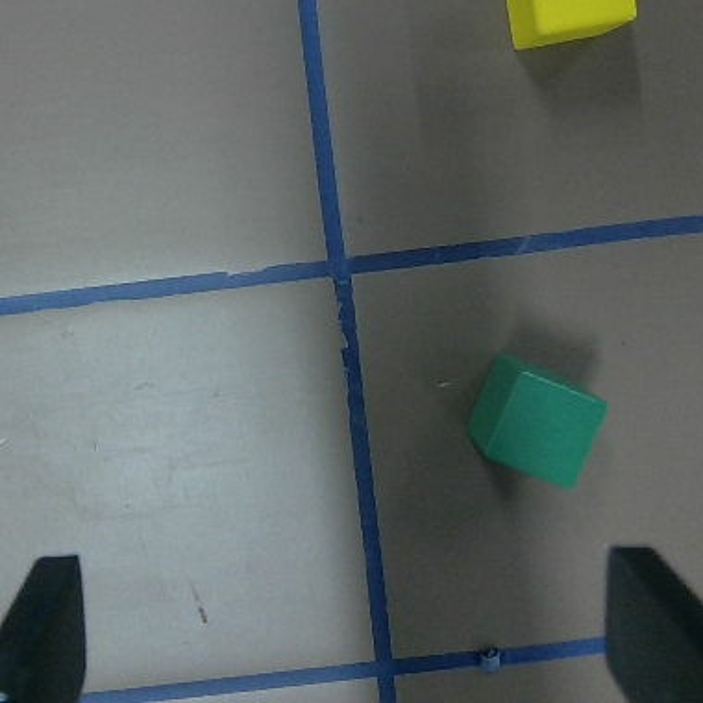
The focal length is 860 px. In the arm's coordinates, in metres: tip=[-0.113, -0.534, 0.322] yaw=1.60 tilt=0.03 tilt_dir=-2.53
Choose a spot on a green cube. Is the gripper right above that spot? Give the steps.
Green cube: pixel (535, 424)
Spot straight below the gripper: (302, 315)
Gap right in the image ≈ 0.122 m
Gap up in the image ≈ -0.053 m
Image right, in the arm's axes = (cos(yaw), sin(yaw)) = (cos(1.60), sin(1.60)) = (-0.029, 1.000)
Image up, in the arm's axes = (-sin(yaw), cos(yaw)) = (-1.000, -0.029)
Move = gap right · image right + gap up · image up = 0.122 · (-0.029, 1.000) + (-0.053) · (-1.000, -0.029) = (0.049, 0.124) m
New position = tip + move = (-0.113, -0.534) + (0.049, 0.124) = (-0.064, -0.410) m
Length of the move = √(0.049² + 0.124²) = 0.133 m
Lined up (within 0.02 m)? 0.133 ≥ 0.02, so no
